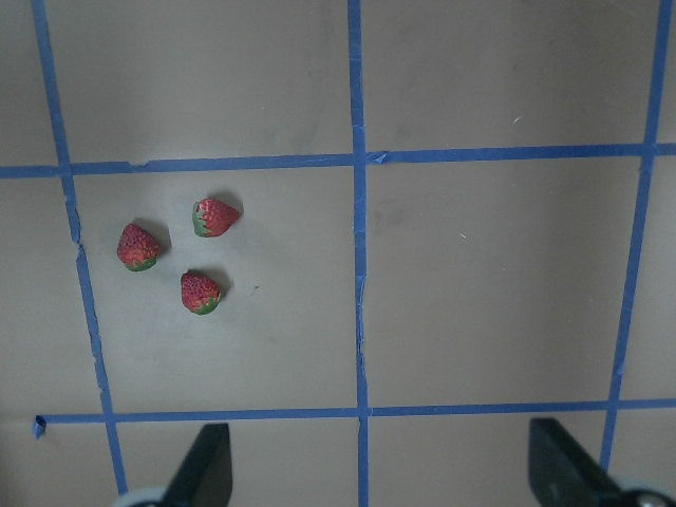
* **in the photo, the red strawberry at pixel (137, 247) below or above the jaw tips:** Above.
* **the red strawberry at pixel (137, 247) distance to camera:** 39.4 centimeters.
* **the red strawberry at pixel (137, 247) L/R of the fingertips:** Left.
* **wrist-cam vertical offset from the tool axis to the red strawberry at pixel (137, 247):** Up by 3.9 centimeters.
